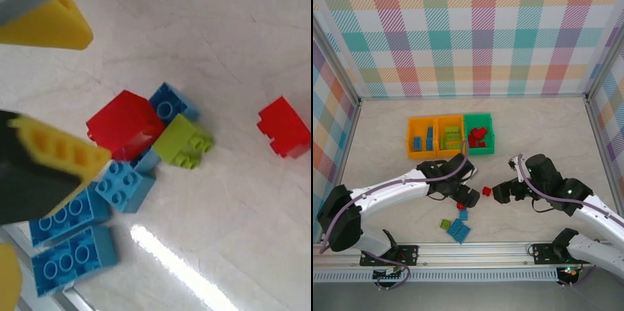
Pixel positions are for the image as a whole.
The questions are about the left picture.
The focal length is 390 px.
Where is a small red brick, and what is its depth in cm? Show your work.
Pixel: (286, 125)
Edge pixels: (270, 140), (300, 118)
Span in the image = √((300 - 270)² + (140 - 118)²) = 37 px
Physical span ≈ 2.2 cm
Distance = focal length × physical span / span in the image = 390 × 2.2 / 37 = 23.2 cm
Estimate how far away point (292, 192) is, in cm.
25.8
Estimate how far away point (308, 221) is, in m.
0.250
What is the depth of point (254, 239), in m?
0.261
